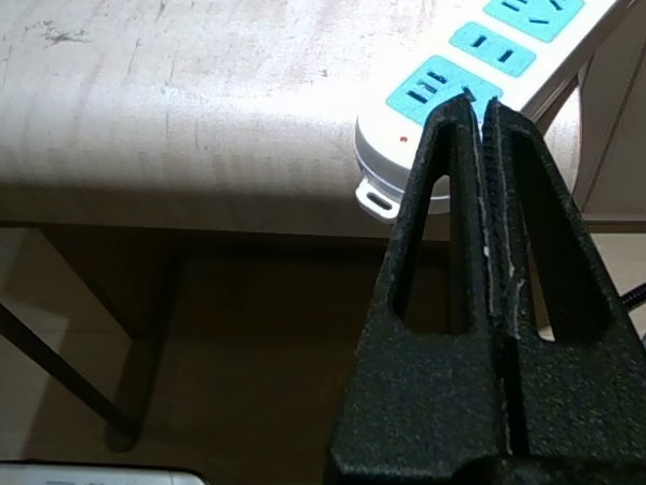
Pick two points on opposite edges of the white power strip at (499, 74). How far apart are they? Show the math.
True size ≈ 5.6 cm
Opposite edges: (449, 13), (536, 118)
Size in the image = √((536 − 449)² + (118 − 13)²) = 136 px
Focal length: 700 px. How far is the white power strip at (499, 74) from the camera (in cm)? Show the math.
Distance from the camera = focal length × true size / size in the image = 700 × 5.6 / 136 = 28.8 cm
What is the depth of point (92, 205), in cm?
31.9
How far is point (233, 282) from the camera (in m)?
1.032
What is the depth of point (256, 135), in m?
0.295
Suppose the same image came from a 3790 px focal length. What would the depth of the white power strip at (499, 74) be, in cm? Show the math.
Distance from the camera = focal length × true size / size in the image = 3790 × 5.6 / 136 = 156.1 cm
